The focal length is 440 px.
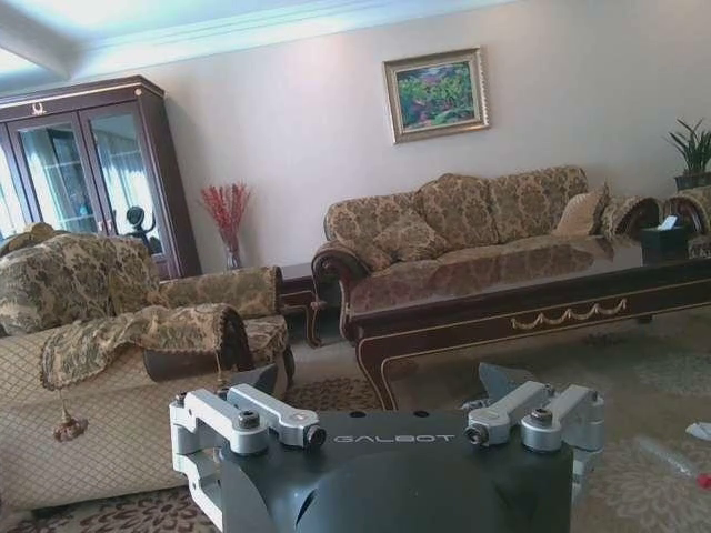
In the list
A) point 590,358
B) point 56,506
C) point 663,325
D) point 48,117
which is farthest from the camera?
point 48,117

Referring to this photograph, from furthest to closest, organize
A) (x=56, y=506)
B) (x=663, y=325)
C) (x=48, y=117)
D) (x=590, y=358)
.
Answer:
1. (x=48, y=117)
2. (x=663, y=325)
3. (x=590, y=358)
4. (x=56, y=506)

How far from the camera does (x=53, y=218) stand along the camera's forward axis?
3279mm

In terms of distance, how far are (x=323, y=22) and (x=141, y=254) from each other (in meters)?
2.432

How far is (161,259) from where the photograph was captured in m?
3.273

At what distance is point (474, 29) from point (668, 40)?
1.577 metres

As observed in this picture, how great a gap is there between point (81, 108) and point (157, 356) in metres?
2.679

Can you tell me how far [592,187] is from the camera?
3.672 meters

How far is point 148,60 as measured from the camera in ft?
11.472

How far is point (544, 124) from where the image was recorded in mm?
3622

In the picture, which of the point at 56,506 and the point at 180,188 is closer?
the point at 56,506

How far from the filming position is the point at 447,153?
3.647 m

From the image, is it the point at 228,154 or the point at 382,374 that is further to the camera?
the point at 228,154

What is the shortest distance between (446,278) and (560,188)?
183.0cm

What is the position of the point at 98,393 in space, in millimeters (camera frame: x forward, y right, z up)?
(1399, -834, -388)

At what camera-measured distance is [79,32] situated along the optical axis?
10.676ft

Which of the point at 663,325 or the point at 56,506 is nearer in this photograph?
the point at 56,506

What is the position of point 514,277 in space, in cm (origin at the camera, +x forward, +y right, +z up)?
(184.9, 66.2, -1.7)

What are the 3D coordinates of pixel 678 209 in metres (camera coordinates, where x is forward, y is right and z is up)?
(2.662, 1.958, 0.391)

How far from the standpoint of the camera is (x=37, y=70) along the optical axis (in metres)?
3.286

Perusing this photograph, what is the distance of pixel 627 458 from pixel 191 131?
140.92 inches

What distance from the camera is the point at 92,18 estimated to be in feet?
10.165

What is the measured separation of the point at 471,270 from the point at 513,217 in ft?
4.621
